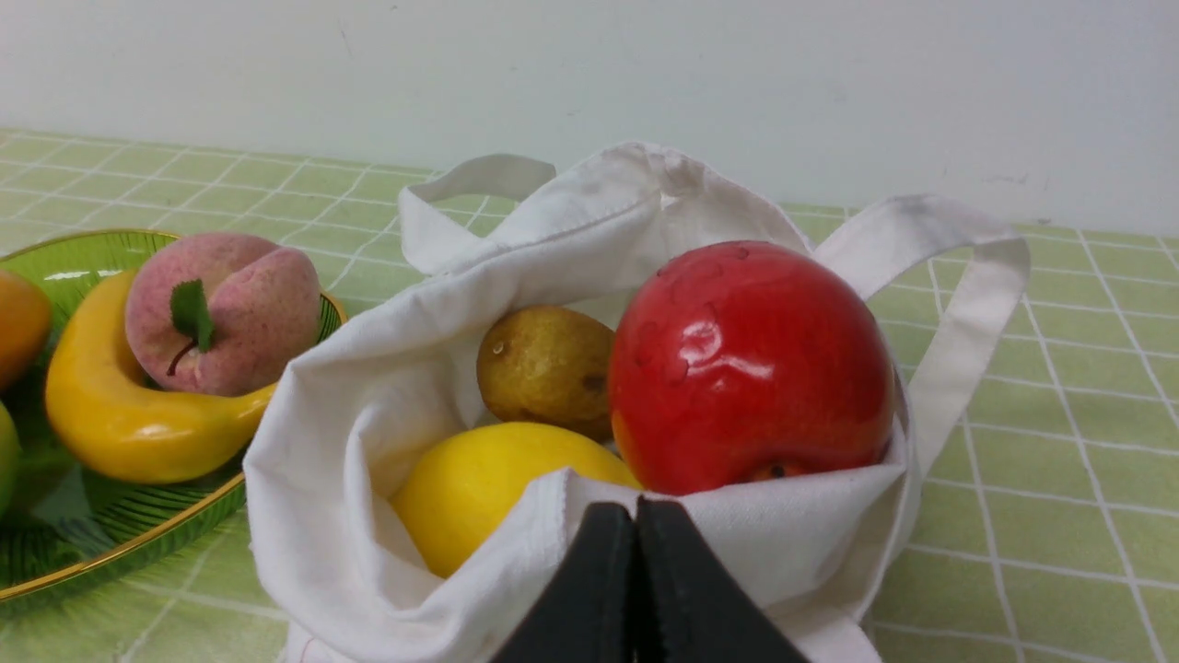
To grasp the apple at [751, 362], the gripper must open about 8 cm.
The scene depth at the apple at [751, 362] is 22 cm.
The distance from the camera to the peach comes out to 36 cm.
